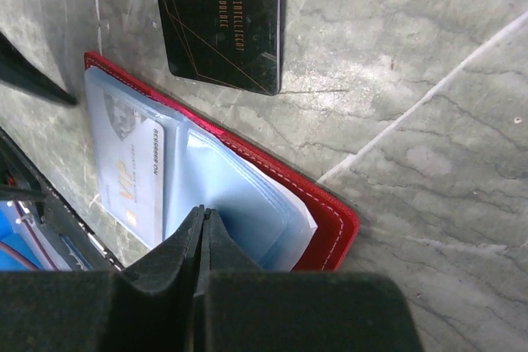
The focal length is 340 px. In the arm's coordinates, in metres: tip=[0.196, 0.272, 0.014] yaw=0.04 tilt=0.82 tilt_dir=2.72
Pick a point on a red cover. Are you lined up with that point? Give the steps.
Red cover: pixel (338, 222)
Going straight down, the gripper lands at: (217, 207)
Error right in the image ≈ 0.056 m
Error up in the image ≈ 0.023 m (as if seen from straight overhead; perspective puts the point's pixel below the landing spot)
Image right, in the arm's axes = (cos(yaw), sin(yaw)) = (cos(0.04), sin(0.04)) = (0.999, 0.040)
Image up, in the arm's axes = (-sin(yaw), cos(yaw)) = (-0.040, 0.999)
Move = error right · image right + error up · image up = 0.056 · (0.999, 0.040) + 0.023 · (-0.040, 0.999) = (0.055, 0.025) m
Target = tip + move = (0.196, 0.272) + (0.055, 0.025) = (0.251, 0.297) m
Length of the move = √(0.055² + 0.025²) = 0.060 m
Lined up (within 0.02 m)? 0.060 ≥ 0.02, so no
